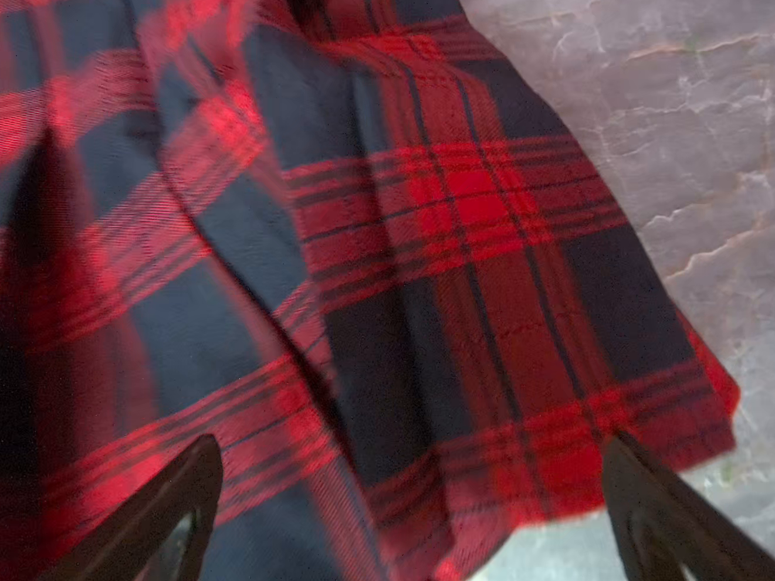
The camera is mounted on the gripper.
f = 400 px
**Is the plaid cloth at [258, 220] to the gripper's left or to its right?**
left

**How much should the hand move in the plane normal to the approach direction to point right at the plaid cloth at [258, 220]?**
left: 5.3 centimetres / up: 2.5 centimetres

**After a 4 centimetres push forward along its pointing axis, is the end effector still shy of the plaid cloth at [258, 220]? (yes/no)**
yes

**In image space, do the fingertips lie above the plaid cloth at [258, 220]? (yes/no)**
no

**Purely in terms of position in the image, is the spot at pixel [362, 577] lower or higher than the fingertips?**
lower

